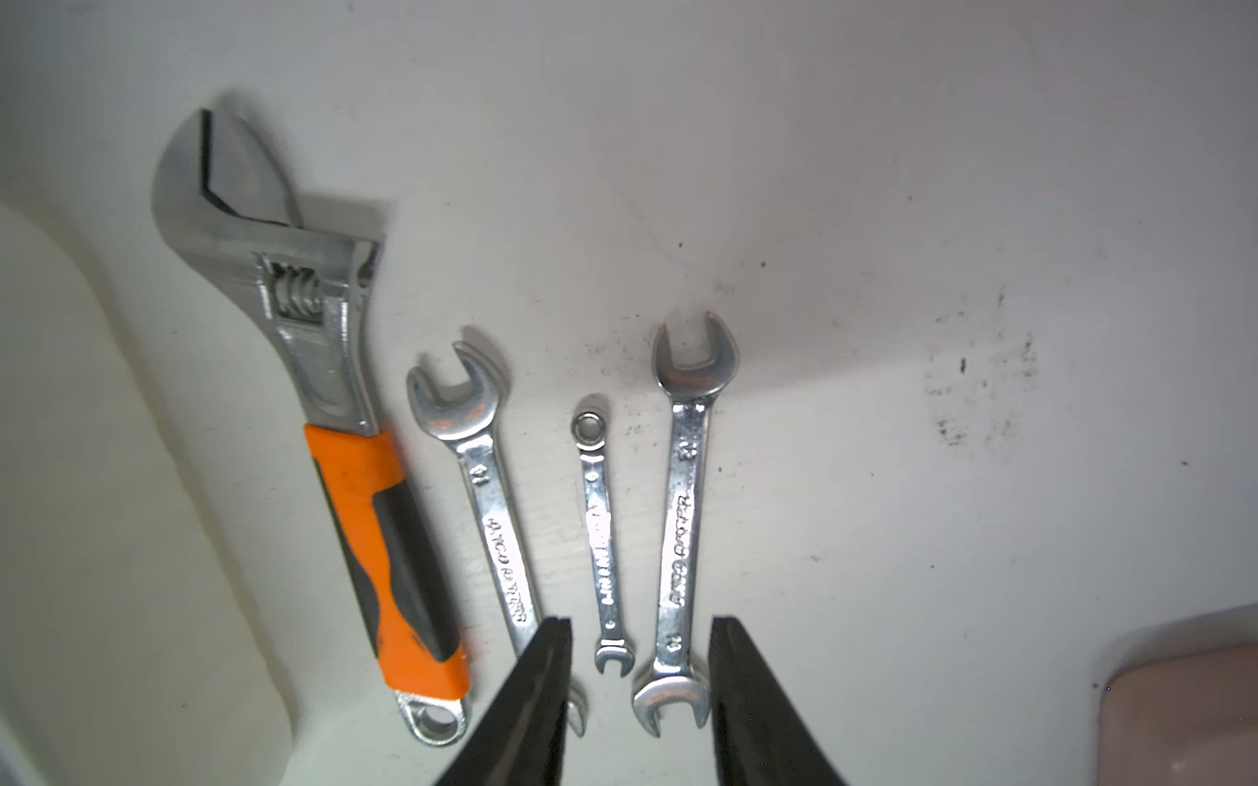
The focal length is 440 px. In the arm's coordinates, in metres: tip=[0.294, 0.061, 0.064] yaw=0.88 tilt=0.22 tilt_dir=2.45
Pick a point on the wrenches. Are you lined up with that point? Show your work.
Wrenches: pixel (683, 503)
Where the gripper would land: (632, 506)
Offset right in the picture ≈ 0.017 m
Offset up in the picture ≈ 0.003 m
Picture right, in the arm's axes = (cos(yaw), sin(yaw)) = (cos(0.88), sin(0.88)) = (0.637, 0.771)
Picture up, in the arm's axes = (-sin(yaw), cos(yaw)) = (-0.771, 0.637)
Move = offset right × picture right + offset up × picture up = 0.017 × (0.637, 0.771) + 0.003 × (-0.771, 0.637) = (0.009, 0.015) m
Goal = tip + move = (0.294, 0.061) + (0.009, 0.015) = (0.303, 0.076) m
Distance to move = √(0.009² + 0.015²) = 0.017 m
Lined up (within 0.02 m)? 0.017 < 0.02, so yes
